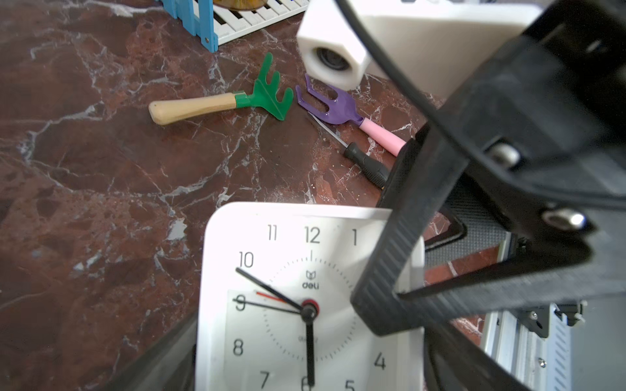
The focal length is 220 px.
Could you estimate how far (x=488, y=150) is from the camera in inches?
2.59

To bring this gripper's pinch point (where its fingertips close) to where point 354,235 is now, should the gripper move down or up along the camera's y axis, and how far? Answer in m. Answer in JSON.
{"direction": "up", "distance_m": 0.035}

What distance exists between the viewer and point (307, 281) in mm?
90

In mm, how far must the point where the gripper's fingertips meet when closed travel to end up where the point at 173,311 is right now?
151

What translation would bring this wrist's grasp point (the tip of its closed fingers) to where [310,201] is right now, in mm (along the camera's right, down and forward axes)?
(-2, -42, 173)

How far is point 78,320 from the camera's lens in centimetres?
16.3

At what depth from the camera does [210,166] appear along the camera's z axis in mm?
243

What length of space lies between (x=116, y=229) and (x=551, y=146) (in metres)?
0.28

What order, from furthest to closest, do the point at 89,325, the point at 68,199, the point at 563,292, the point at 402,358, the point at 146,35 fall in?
the point at 146,35, the point at 68,199, the point at 89,325, the point at 402,358, the point at 563,292

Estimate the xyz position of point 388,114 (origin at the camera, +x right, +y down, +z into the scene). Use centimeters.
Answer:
(13.4, -13.1, 38.9)

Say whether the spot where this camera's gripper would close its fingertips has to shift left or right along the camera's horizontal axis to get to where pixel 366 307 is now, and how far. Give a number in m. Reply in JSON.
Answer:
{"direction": "right", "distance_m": 0.020}

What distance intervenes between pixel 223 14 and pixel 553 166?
0.40 metres

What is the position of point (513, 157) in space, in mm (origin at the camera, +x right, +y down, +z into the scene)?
(59, -10, 64)

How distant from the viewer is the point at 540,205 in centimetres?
6.5

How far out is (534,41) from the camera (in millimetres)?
63

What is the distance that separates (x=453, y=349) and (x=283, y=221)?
72mm

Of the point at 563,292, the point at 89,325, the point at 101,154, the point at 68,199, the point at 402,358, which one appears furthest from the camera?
the point at 101,154

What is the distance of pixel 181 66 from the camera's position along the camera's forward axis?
0.28 meters

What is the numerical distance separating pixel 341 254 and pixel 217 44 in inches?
13.43

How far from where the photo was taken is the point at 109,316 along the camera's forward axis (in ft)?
0.56

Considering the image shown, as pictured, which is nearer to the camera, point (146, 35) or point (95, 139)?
point (95, 139)

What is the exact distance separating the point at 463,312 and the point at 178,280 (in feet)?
0.69

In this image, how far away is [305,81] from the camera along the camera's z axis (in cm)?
34.7

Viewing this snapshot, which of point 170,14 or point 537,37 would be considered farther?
point 170,14

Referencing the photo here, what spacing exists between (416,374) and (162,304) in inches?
7.61

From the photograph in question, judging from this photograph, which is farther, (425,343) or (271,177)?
(271,177)

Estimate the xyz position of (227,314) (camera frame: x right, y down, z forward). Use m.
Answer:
(-0.034, 0.045, 0.088)
